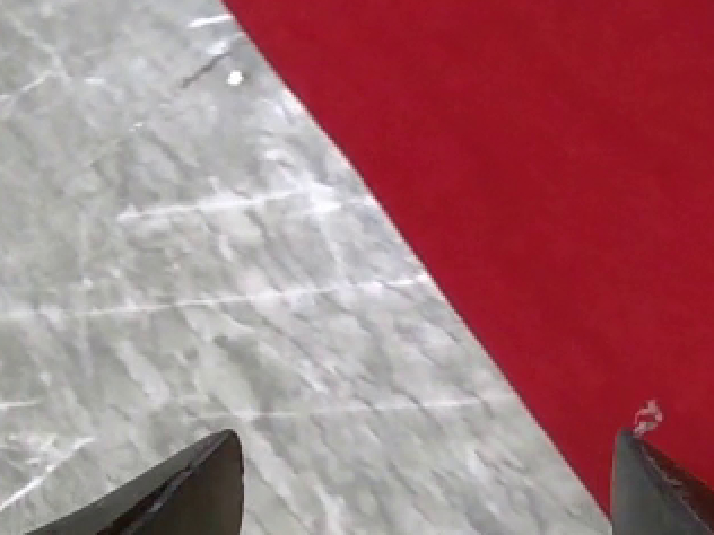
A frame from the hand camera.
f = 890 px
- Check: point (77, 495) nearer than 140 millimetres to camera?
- no
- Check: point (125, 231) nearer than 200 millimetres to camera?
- no
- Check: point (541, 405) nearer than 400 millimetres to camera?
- yes
